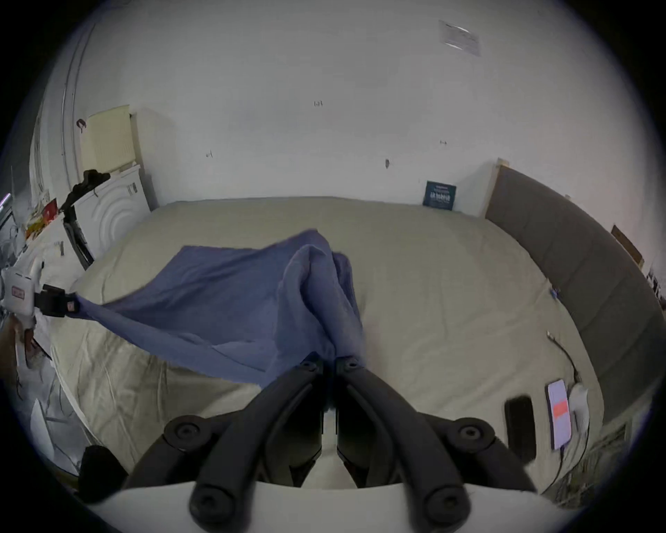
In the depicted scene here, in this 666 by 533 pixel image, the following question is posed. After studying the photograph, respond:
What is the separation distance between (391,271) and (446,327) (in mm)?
195

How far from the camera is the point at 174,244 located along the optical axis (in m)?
0.578

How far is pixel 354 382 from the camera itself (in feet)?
0.242

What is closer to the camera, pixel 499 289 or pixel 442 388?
pixel 442 388

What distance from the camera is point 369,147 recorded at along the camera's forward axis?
816 millimetres

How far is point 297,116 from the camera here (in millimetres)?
742

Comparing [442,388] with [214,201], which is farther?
[214,201]

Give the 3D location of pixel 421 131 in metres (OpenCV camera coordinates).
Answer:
(0.417, -0.640, 0.727)

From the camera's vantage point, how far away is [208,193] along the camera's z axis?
101.7cm

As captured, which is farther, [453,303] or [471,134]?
[471,134]

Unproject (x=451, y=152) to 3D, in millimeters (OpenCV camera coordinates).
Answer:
(589, -570, 760)

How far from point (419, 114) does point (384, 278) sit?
812 millimetres

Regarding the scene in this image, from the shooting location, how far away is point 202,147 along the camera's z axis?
83.6 cm

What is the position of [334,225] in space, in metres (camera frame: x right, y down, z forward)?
(0.004, -0.148, 0.685)

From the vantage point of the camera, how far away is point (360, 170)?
2.925ft

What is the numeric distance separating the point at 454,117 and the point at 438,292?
87.3cm

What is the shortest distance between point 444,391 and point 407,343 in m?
0.112

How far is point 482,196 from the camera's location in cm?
85.4

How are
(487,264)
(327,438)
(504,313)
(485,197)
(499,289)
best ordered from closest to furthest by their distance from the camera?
1. (327,438)
2. (504,313)
3. (499,289)
4. (487,264)
5. (485,197)

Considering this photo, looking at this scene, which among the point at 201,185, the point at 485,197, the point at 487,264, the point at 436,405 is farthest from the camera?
the point at 201,185

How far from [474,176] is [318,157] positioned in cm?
82.9

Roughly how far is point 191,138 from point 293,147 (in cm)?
66.3

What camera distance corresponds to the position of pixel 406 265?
504 mm
